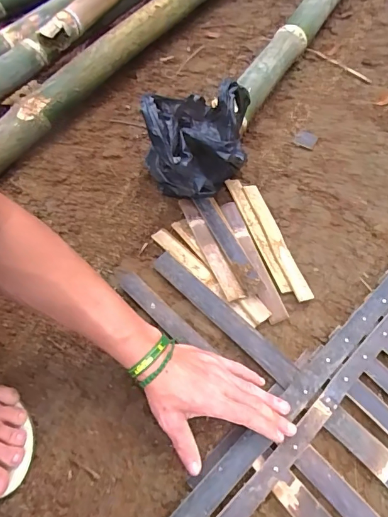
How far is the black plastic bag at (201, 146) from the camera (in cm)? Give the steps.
Edges: (195, 94), (195, 198)
Physical size ≈ 15.6 cm
Size in pixels = 198 - 94 = 104 px
Focal length ≈ 410 px
Distance = focal length * physical size / size in pixels = 410 * 15.6 / 104 = 61.5 cm
